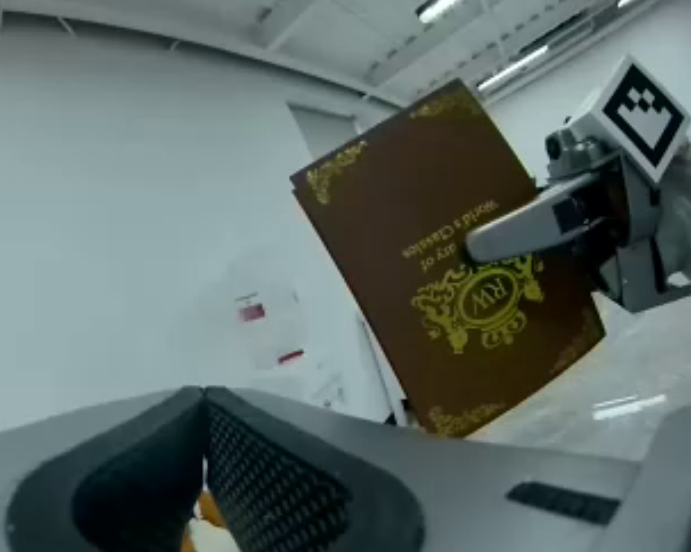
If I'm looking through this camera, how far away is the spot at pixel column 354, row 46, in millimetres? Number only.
3045

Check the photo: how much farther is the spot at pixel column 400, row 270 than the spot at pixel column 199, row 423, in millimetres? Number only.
173

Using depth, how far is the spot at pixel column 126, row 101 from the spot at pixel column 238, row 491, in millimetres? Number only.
1772

